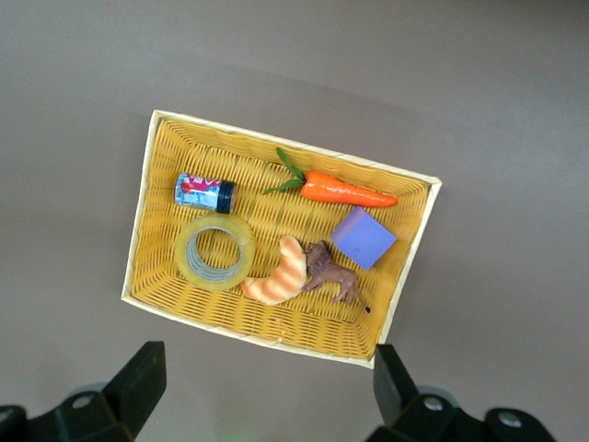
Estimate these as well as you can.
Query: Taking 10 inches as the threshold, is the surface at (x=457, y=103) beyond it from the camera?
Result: Yep.
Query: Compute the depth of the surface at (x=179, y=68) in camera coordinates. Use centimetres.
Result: 50.6
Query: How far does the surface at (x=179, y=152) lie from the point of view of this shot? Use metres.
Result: 0.513
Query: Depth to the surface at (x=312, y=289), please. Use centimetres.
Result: 54.4
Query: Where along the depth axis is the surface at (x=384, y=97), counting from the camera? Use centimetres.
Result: 50.9
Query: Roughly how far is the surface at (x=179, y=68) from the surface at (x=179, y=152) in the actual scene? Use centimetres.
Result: 11.9
